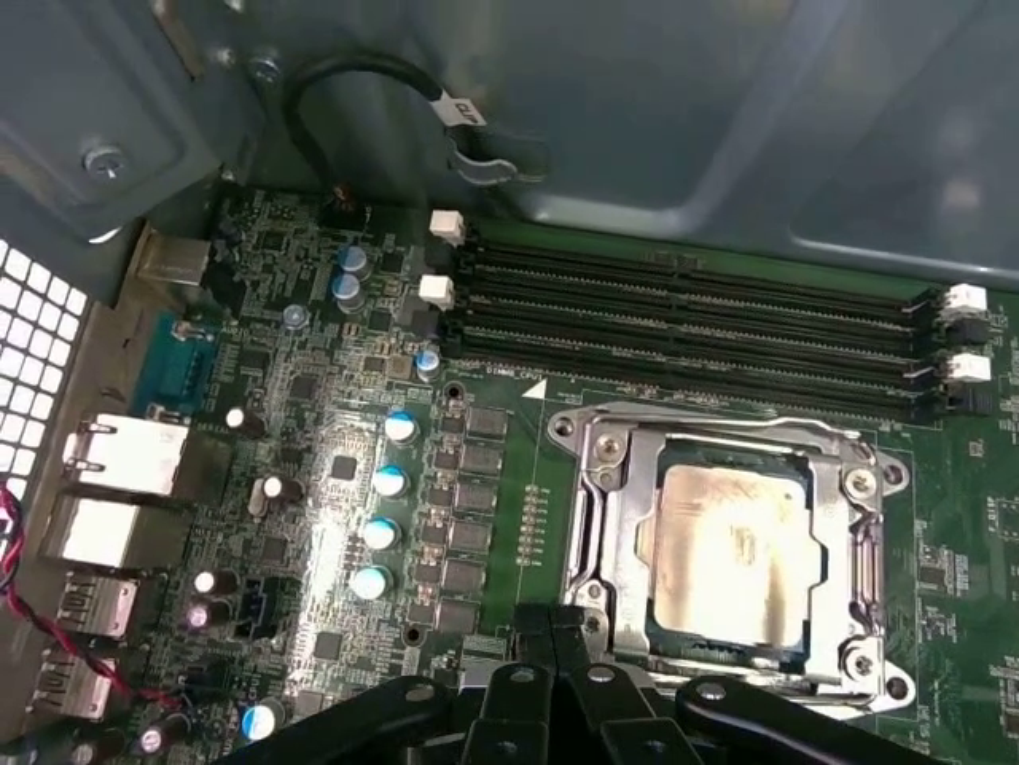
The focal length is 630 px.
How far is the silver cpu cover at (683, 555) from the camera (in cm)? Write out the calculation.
Real size ≈ 8.2 cm
Endpoints: (571, 546), (880, 573)
Size in pixels = √((880 − 571)² + (573 − 546)²) = 310 px
Depth = focal length × real size / size in pixels = 630 × 8.2 / 310 = 16.7 cm
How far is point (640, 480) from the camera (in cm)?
16.9
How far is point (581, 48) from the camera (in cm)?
13.3
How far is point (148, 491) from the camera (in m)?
0.14
